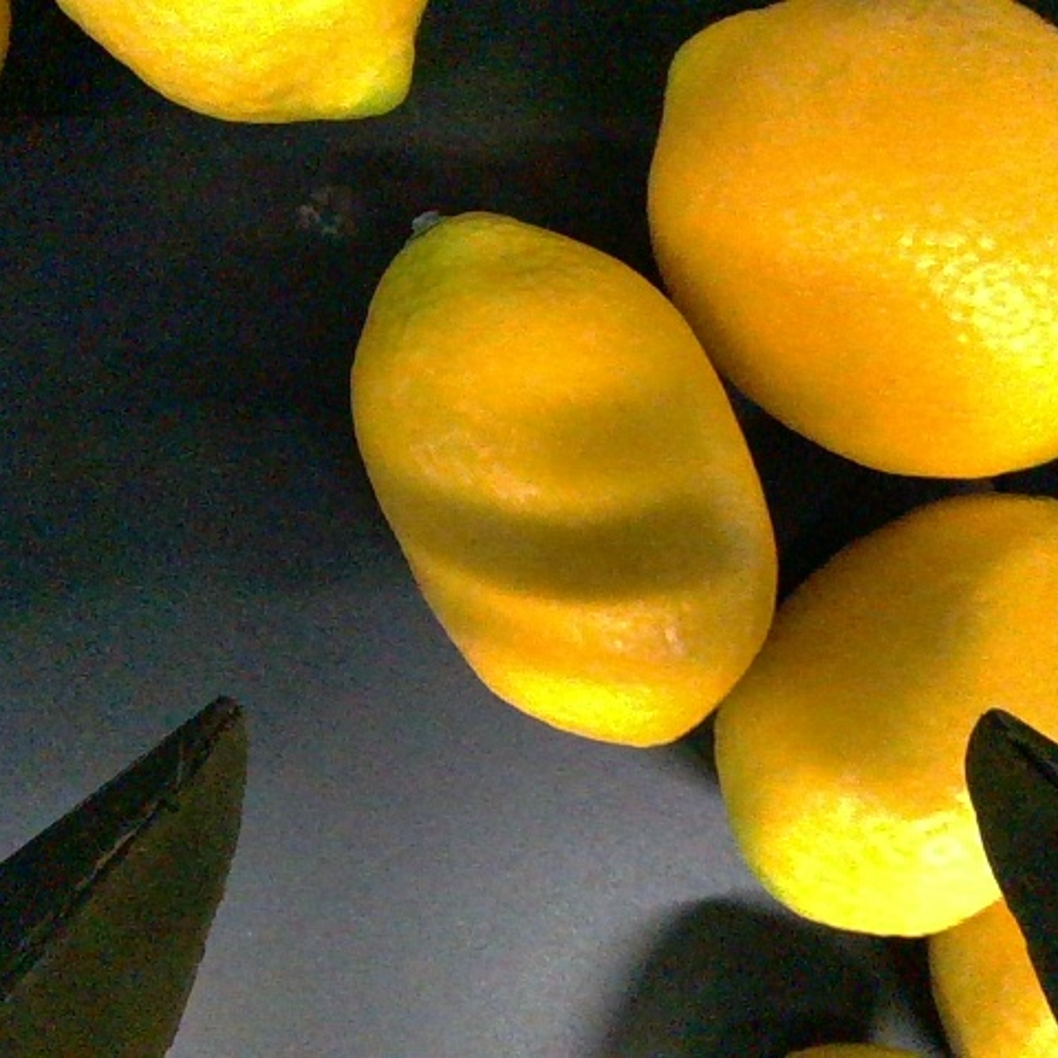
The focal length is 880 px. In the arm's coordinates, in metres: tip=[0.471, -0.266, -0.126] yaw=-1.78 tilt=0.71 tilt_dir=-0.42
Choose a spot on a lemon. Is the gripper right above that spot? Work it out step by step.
Lemon: at (567, 472)
Going straight down, the gripper lands at: (561, 727)
Offset right in the image ~ -0.003 m
Offset up in the image ~ 0.033 m
Image right, in the arm's axes = (cos(yaw), sin(yaw)) = (cos(-1.78), sin(-1.78)) = (-0.208, -0.978)
Image up, in the arm's axes = (-sin(yaw), cos(yaw)) = (0.978, -0.208)
Move = offset right * image right + offset up * image up = -0.003 * (-0.208, -0.978) + 0.033 * (0.978, -0.208) = (0.033, -0.004) m
Goal = tip + move = (0.471, -0.266) + (0.033, -0.004) = (0.504, -0.270) m
Distance to move = sqrt(0.033**2 + (-0.004)**2) = 0.033 m
Lined up (within 0.02 m)? 0.033 >= 0.02, so no
